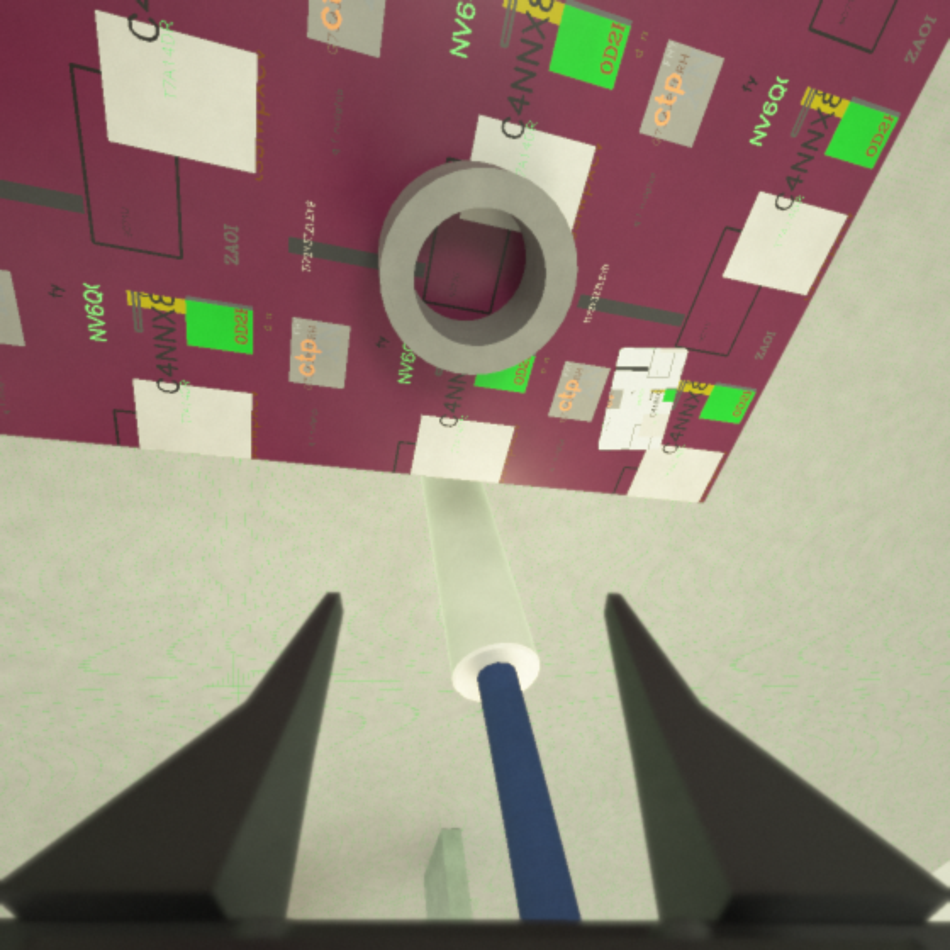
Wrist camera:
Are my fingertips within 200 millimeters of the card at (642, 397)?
No.
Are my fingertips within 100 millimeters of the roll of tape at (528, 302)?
No.
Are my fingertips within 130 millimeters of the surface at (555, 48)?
No.
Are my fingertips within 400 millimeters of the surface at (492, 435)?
Yes.
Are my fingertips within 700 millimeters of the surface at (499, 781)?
Yes.
